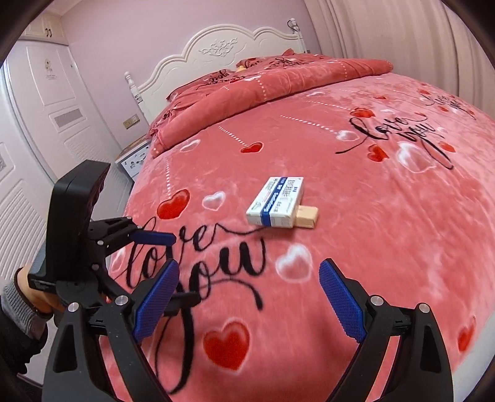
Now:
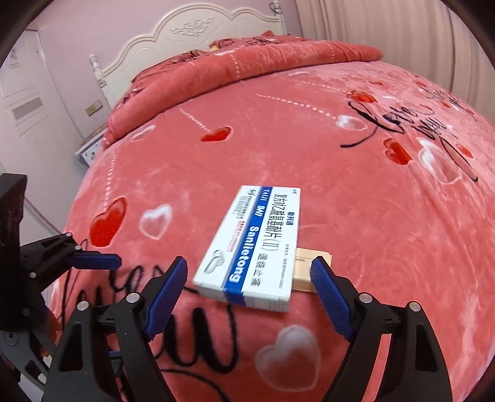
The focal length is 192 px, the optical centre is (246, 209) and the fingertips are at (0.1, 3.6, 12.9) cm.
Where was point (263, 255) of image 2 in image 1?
[279, 202]
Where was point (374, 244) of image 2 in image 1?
[347, 205]
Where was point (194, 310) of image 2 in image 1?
[240, 243]
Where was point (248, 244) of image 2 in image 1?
[273, 199]
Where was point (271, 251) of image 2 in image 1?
[283, 200]
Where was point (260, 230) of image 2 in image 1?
[279, 194]
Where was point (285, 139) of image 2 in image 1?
[298, 150]
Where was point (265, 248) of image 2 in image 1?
[281, 200]
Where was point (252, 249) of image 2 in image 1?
[274, 200]
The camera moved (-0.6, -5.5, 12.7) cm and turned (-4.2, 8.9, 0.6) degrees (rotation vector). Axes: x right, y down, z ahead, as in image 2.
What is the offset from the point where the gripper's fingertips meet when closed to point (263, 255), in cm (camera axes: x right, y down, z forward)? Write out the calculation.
In image 1: (279, 202)
Lens distortion: small
With the camera's turn undone = (279, 202) rotated by (4.2, -8.9, -0.6) degrees = (249, 188)
Parallax in y = 188 - 255 = -67 px
Pixels from centre = 188 - 209 = -21 px
Depth = (focal length * move down - pixels from centre * move ahead) / parallax = (192 * (-5.5) - (-21) * 12.7) / (-67) = (-1056 - (-266.7)) / (-67) = -789.3 / (-67) = 11.8 cm
Right of the camera = (x - centre x) * depth / focal length = (263 - 246) * 11.8 / 192 = 1.0 cm
Down from the camera = (y - centre y) * depth / focal length = (255 - 209) * 11.8 / 192 = 2.8 cm
From the fingertips = (right, down, depth) - fingertips = (1.0, 2.8, 11.8) - (0.1, 3.6, 12.9) = (0.9, -0.8, -1.1) cm
Between the fingers? maybe
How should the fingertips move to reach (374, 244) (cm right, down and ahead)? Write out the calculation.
In image 1: (347, 205)
Lens distortion: too large to triangulate
Depth ≈ 13.3 cm
Right of the camera ≈ 10.8 cm
Down from the camera ≈ 2.9 cm
From the fingertips = (right, down, depth) - fingertips = (10.8, 2.9, 13.3) - (0.1, 3.6, 12.9) = (10.7, -0.7, 0.4) cm
Between the fingers? no
